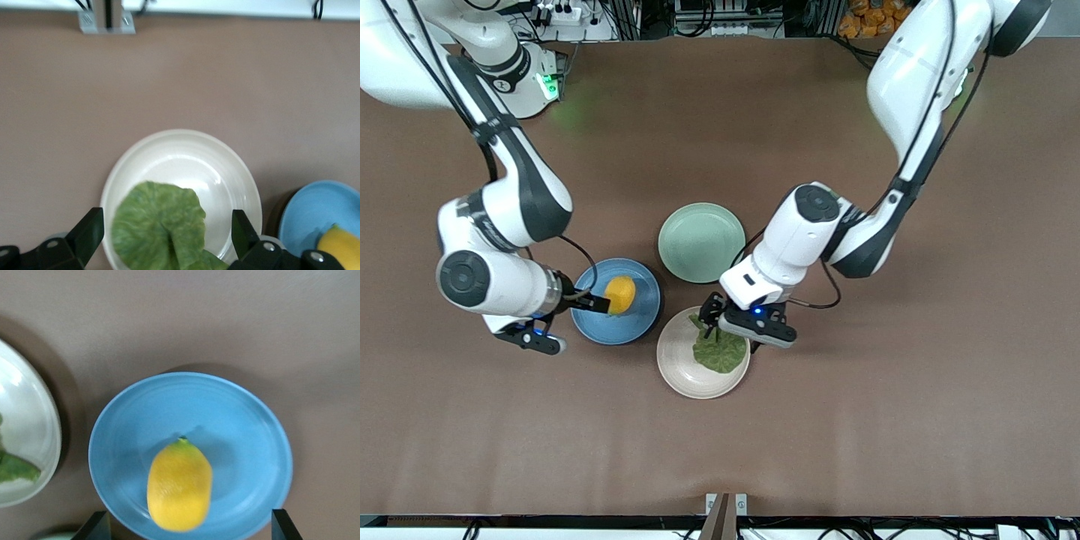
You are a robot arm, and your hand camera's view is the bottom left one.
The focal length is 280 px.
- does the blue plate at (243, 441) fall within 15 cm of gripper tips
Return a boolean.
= True
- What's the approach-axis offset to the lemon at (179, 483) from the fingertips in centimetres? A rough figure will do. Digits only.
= 6
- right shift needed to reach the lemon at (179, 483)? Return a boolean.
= False
